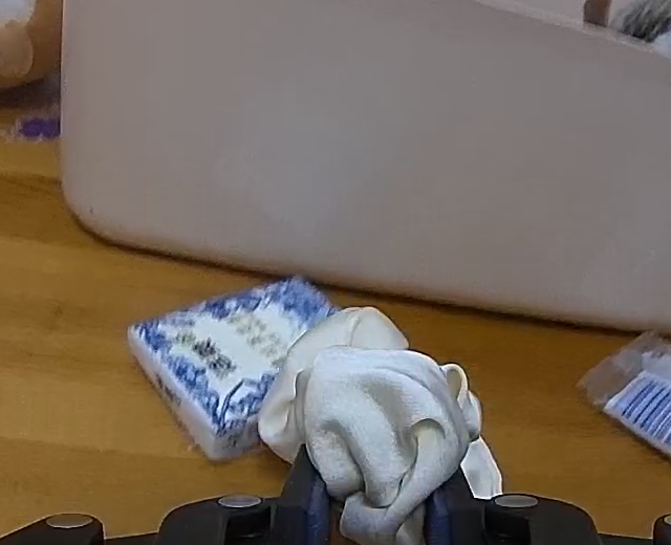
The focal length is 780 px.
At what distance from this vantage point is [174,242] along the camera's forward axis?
0.274 meters

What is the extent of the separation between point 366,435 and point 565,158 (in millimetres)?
153

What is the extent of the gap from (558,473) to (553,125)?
4.34 inches

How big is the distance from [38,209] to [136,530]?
15.6 cm

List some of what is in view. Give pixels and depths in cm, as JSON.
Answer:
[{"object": "cream scrunchie", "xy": [381, 427], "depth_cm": 12.9}, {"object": "small tissue pack", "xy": [223, 364], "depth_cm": 21.6}]

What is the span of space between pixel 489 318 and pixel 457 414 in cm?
16.9

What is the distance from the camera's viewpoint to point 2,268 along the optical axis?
255 mm

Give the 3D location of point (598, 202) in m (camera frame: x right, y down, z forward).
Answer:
(0.090, -0.024, 0.259)

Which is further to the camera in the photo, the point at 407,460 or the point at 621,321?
the point at 621,321

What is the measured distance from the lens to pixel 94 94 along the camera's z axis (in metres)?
0.241

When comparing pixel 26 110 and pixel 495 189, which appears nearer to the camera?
pixel 495 189

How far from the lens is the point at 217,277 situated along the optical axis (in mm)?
280

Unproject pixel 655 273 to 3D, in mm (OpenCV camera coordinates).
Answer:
(122, 0, 282)

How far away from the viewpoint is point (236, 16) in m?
0.219

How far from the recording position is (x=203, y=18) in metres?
0.220

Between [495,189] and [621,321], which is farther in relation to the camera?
[621,321]

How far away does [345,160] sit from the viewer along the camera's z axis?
24.9 cm

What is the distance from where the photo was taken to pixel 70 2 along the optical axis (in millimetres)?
229
